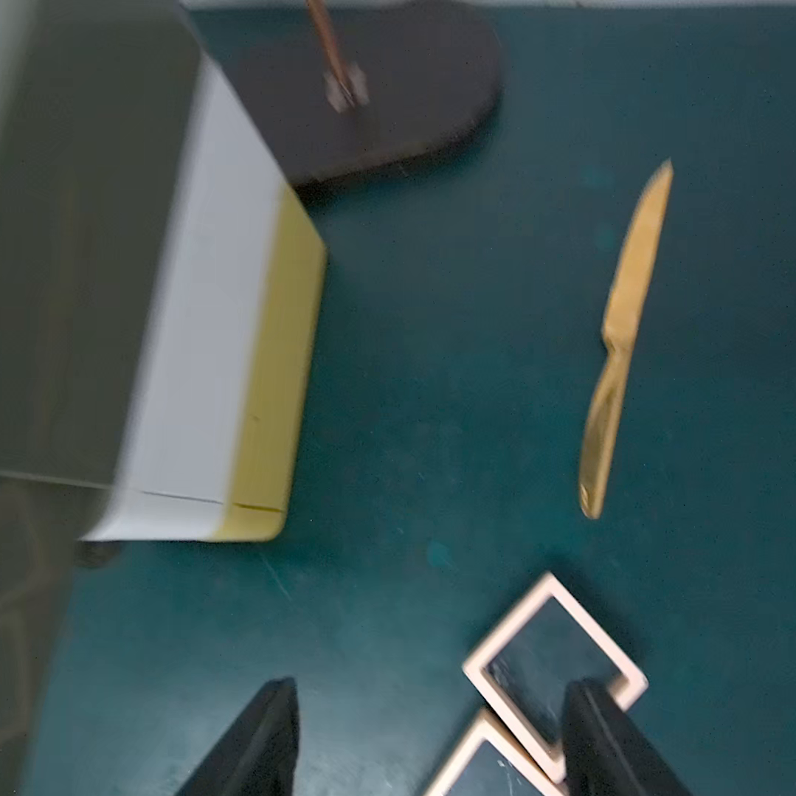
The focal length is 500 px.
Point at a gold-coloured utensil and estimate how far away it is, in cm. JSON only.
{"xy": [642, 241], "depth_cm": 34.3}
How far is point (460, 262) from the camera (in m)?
0.358
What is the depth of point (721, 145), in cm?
35.1
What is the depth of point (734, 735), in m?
0.272
